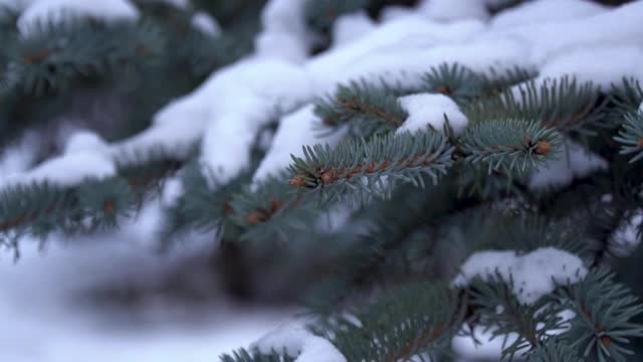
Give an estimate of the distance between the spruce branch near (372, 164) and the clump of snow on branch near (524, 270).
Approx. 17.4 centimeters.
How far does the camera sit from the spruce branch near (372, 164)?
Approx. 54.5 centimeters.
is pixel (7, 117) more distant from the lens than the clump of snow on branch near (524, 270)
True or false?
True.
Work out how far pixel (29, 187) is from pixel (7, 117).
Approx. 16.0 centimeters.
